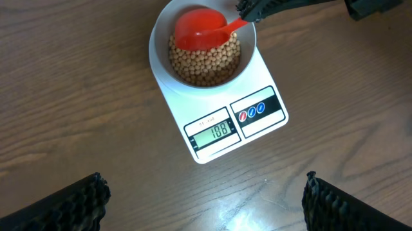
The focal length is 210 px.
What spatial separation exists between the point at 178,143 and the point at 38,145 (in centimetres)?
20.9

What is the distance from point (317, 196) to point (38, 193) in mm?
376

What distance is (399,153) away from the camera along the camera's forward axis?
319 mm

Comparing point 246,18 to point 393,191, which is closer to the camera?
point 246,18

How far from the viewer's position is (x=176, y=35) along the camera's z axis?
23.8 centimetres

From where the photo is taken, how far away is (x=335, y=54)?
328mm

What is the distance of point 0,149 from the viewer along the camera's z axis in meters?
0.309

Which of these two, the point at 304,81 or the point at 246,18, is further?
the point at 304,81

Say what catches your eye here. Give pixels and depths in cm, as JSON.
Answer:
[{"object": "pale bowl", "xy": [161, 54], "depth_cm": 25.1}]

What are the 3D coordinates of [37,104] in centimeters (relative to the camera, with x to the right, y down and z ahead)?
(-25.9, -1.8, 31.4)

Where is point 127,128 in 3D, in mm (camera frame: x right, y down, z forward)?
(-121, 18, 314)

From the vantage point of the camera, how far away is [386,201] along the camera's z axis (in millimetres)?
313

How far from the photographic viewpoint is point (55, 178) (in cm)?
30.7

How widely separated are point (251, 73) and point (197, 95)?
0.293 ft

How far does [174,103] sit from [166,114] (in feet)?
0.105

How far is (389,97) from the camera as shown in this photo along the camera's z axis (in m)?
0.325

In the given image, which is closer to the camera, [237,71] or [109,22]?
[237,71]

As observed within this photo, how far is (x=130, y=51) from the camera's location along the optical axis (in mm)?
322
